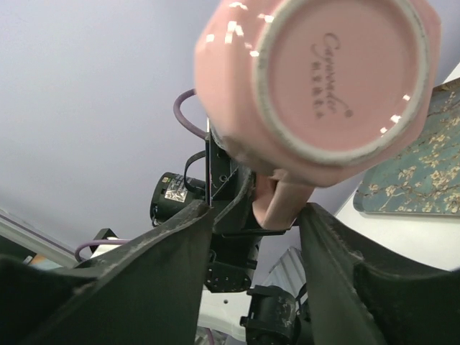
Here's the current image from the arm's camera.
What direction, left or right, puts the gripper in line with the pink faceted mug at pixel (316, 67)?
Looks like right.
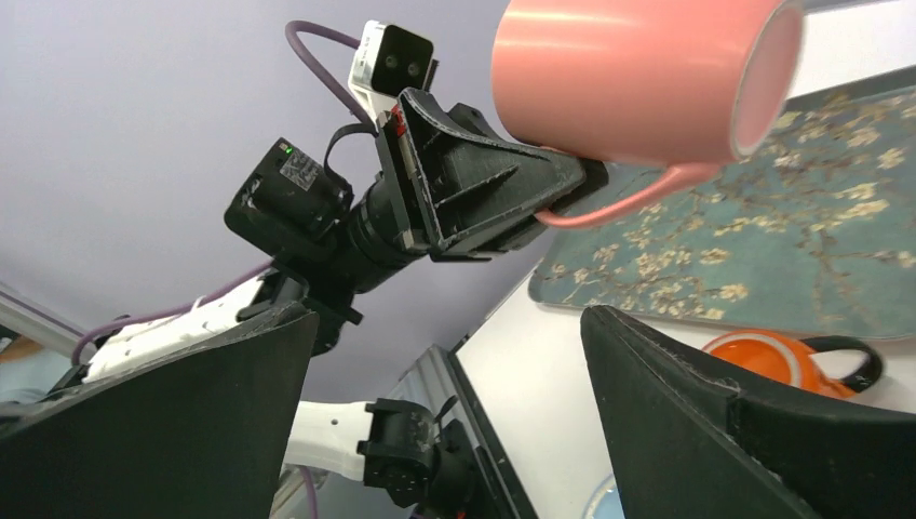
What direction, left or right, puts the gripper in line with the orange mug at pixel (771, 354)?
Looks like right.
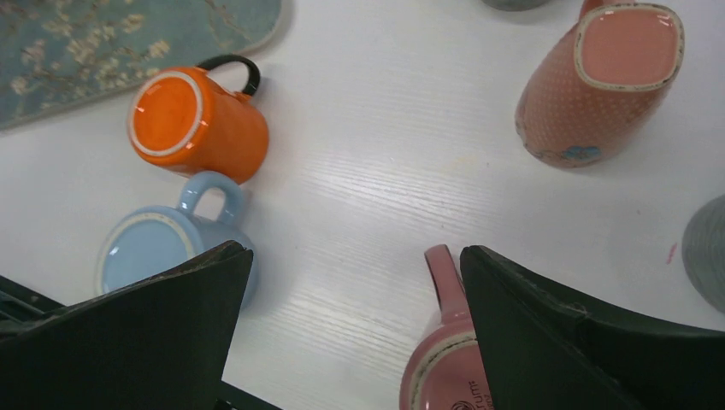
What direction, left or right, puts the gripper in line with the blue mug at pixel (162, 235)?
Looks like left.
